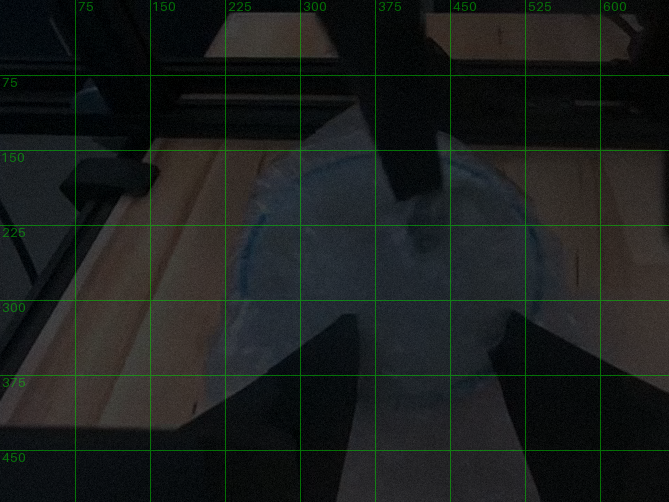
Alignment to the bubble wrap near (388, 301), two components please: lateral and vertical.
Left by 0.01 m and up by 0.01 m
